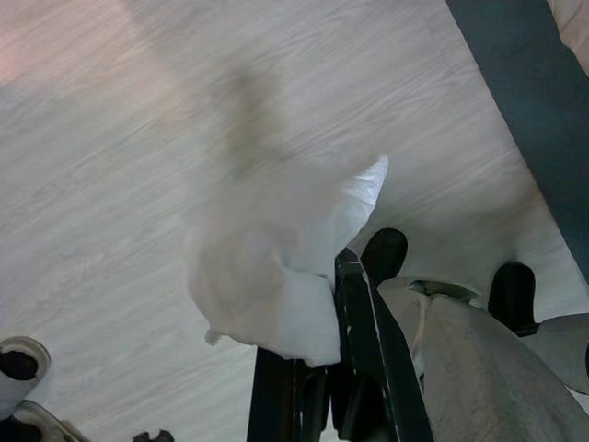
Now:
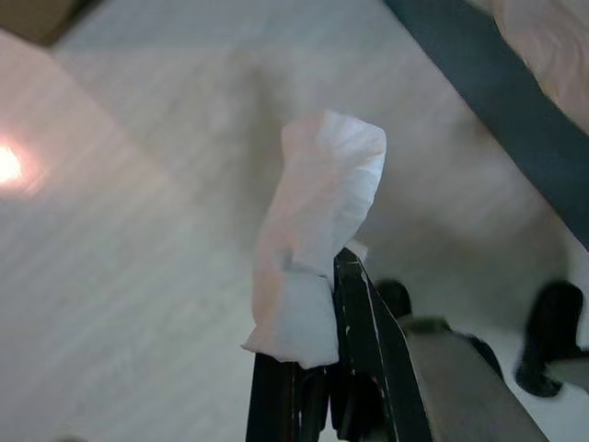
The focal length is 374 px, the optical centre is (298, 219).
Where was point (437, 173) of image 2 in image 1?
[429, 135]
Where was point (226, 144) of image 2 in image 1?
[230, 69]
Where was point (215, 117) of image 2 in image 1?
[223, 40]
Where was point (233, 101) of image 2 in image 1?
[244, 27]
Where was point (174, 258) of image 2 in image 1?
[155, 175]
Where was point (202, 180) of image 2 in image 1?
[199, 102]
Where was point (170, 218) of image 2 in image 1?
[159, 134]
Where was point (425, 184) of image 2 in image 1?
[416, 144]
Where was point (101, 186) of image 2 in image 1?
[91, 89]
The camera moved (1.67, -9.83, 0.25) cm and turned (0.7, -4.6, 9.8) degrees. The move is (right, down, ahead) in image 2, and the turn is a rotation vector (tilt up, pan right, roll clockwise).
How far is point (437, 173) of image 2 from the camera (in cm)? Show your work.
In image 1: (429, 135)
Lens distortion: small
With the camera's turn undone = (429, 135) rotated by (-0.7, 4.6, -9.8) degrees = (447, 113)
Parallax in y = 113 - 173 = -60 px
Pixels from centre = 113 - 219 = -106 px
Depth = (focal length · move down - pixels from centre · move ahead) / parallax = (374 · (-9.83) - (-106) · 0.25) / (-60) = (-3676.42 - (-26.5)) / (-60) = -3649.92 / (-60) = 60.8 cm
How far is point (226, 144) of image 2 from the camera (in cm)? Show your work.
In image 1: (230, 69)
Lens distortion: small
With the camera's turn undone = (230, 69) rotated by (-0.7, 4.6, -9.8) degrees = (237, 87)
Parallax in y = 87 - 144 = -57 px
Pixels from centre = 87 - 219 = -132 px
Depth = (focal length · move down - pixels from centre · move ahead) / parallax = (374 · (-9.83) - (-132) · 0.25) / (-57) = (-3676.42 - (-33)) / (-57) = -3643.42 / (-57) = 63.9 cm
